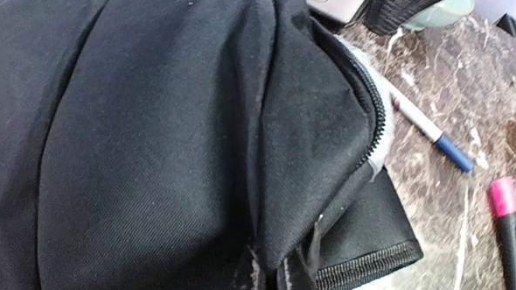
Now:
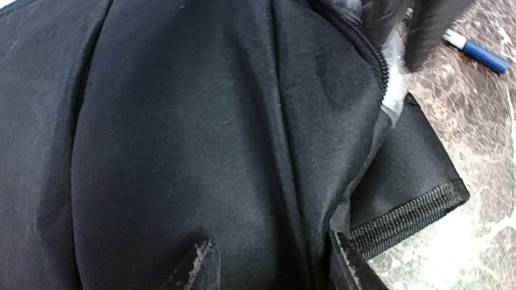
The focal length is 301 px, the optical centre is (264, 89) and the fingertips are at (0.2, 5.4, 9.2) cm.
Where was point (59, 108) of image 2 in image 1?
[45, 91]
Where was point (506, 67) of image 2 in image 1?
[471, 166]
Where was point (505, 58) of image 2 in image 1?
[471, 157]
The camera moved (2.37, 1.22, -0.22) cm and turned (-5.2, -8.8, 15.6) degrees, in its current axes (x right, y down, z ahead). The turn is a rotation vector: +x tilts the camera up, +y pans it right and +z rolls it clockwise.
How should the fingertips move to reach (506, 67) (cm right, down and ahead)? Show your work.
In image 1: (471, 166)
Lens distortion: too large to triangulate
Estimated depth ≈ 18.2 cm
Right of the camera ≈ 19.0 cm
Down from the camera ≈ -1.8 cm
From the fingertips = (right, down, depth) - fingertips = (19.0, -1.8, 18.2) - (0.2, 5.4, 9.2) = (18.8, -7.2, 9.0) cm
Would the fingertips close on that exact spot? no
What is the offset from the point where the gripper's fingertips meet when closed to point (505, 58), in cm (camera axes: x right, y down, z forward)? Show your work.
In image 1: (471, 157)
Lens distortion: too large to triangulate
Estimated depth ≈ 19.7 cm
Right of the camera ≈ 20.4 cm
Down from the camera ≈ -2.7 cm
From the fingertips = (right, down, depth) - fingertips = (20.4, -2.7, 19.7) - (0.2, 5.4, 9.2) = (20.2, -8.1, 10.5) cm
Would the fingertips close on that exact spot? no
